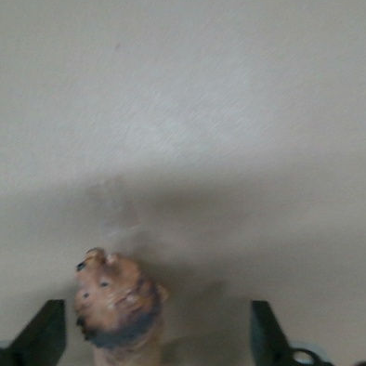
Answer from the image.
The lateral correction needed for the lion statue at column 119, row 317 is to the left.
